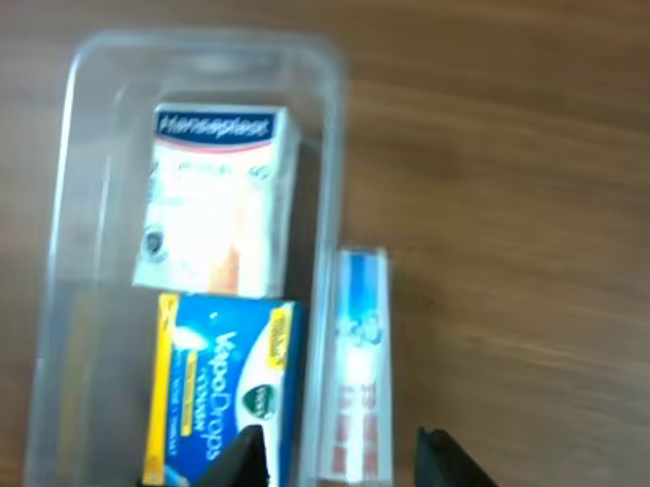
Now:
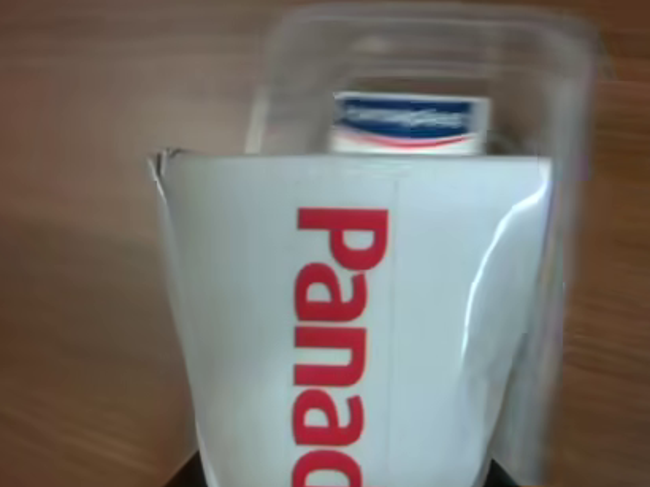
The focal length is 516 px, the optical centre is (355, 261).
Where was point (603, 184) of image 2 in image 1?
[362, 187]
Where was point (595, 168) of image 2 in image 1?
[356, 173]
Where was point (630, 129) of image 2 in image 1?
[384, 140]
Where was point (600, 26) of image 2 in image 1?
[363, 49]
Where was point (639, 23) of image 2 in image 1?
[394, 49]
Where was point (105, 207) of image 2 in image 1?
out of view
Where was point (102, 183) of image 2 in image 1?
out of view
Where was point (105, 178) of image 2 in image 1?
out of view
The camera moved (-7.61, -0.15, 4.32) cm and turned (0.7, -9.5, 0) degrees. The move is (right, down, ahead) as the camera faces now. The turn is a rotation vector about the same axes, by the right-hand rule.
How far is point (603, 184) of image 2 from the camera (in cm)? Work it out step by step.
Match in image 1: (362, 187)
Lens distortion: small
With the camera's turn undone = (362, 187) rotated by (-0.7, 9.5, 0) degrees = (448, 192)
Parallax in x = 448 - 603 = -155 px
Pixels from centre = 448 - 355 = 93 px
Depth = (focal length * move right - pixels from centre * move ahead) / parallax = (516 * (-7.61) - 93 * 4.32) / (-155) = (-3926.76 - 401.76) / (-155) = -4328.52 / (-155) = 27.9 cm
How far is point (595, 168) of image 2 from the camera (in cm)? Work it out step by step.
Match in image 1: (356, 173)
Lens distortion: small
With the camera's turn undone = (356, 173) rotated by (-0.7, 9.5, 0) degrees = (442, 178)
Parallax in x = 442 - 595 = -153 px
Pixels from centre = 442 - 355 = 87 px
Depth = (focal length * move right - pixels from centre * move ahead) / parallax = (516 * (-7.61) - 87 * 4.32) / (-153) = (-3926.76 - 375.84) / (-153) = -4302.6 / (-153) = 28.1 cm
